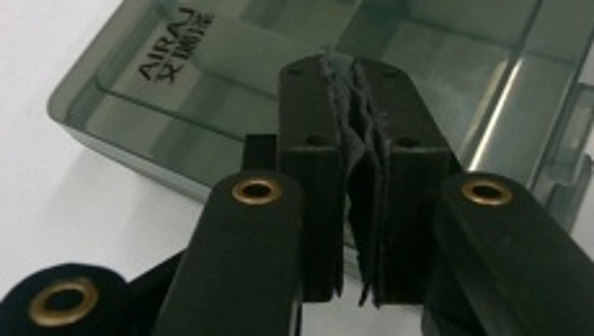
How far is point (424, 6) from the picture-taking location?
0.190 m

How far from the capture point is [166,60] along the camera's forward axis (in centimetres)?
16.9

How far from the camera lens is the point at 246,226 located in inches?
2.84

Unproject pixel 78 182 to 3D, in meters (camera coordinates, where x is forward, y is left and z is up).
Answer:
(0.207, 0.081, -0.005)

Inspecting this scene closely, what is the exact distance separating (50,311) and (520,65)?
0.167 m

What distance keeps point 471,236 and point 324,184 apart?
0.080 ft

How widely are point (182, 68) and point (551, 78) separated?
0.118 m

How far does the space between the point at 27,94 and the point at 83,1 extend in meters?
0.050

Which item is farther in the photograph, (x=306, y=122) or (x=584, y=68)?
(x=584, y=68)

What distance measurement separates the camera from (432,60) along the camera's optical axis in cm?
19.3

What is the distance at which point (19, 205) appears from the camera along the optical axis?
20.9 centimetres

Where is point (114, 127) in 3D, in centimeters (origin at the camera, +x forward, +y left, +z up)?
(16.4, 5.3, 1.2)

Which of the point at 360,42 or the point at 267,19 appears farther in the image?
the point at 267,19

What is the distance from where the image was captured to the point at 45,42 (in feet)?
0.796

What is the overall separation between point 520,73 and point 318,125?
0.119 metres

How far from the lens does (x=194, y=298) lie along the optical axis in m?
0.061

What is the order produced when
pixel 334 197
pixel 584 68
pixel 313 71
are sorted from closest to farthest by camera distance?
pixel 334 197, pixel 313 71, pixel 584 68

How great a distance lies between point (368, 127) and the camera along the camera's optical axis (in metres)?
0.094

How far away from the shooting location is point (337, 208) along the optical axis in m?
0.087

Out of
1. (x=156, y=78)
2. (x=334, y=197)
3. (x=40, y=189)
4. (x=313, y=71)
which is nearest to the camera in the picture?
(x=334, y=197)

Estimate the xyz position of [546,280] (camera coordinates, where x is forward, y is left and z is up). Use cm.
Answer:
(6.3, -2.8, -1.2)

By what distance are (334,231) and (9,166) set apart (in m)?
0.176

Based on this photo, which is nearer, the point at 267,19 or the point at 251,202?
the point at 251,202
